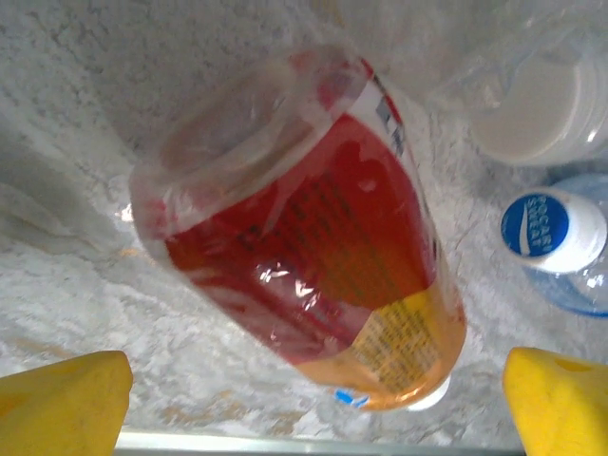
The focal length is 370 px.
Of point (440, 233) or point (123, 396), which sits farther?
point (440, 233)

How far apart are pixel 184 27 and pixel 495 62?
4.34 inches

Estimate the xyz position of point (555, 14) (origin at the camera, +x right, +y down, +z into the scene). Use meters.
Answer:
(0.093, -0.080, 0.138)

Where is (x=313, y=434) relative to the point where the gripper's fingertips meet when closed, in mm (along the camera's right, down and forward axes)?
(2, 74, 102)

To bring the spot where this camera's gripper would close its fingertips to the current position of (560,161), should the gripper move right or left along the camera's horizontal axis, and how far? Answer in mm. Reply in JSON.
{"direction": "right", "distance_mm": 76}

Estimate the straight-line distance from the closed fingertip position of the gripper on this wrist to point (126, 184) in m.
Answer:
0.072

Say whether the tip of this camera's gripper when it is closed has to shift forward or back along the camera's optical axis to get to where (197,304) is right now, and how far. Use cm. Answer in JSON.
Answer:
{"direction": "forward", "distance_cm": 3.9}

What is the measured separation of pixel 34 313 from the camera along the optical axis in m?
0.110

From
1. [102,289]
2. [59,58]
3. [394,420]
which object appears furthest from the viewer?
[394,420]

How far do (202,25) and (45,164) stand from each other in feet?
0.178

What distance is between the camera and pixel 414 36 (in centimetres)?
11.9

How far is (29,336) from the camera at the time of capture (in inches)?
4.44

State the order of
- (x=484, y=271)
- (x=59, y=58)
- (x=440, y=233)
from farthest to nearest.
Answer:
(x=484, y=271) > (x=440, y=233) > (x=59, y=58)

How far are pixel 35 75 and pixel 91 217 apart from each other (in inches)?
1.48

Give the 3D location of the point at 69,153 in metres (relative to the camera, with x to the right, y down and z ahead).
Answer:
(-0.062, -0.020, 0.096)

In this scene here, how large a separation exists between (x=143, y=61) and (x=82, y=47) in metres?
0.013

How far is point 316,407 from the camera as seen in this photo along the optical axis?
185mm

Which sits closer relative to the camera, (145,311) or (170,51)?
(170,51)

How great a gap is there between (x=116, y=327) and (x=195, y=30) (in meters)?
0.095

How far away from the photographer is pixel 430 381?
10.6 centimetres

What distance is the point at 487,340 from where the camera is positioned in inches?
8.85

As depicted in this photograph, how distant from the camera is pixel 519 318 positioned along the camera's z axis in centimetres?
22.8

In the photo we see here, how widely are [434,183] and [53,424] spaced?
14.0cm

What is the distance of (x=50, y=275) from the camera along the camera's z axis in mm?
107

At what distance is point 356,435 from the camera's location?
0.212 m

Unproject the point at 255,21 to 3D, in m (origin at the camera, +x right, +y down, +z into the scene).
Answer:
(-0.014, -0.056, 0.100)
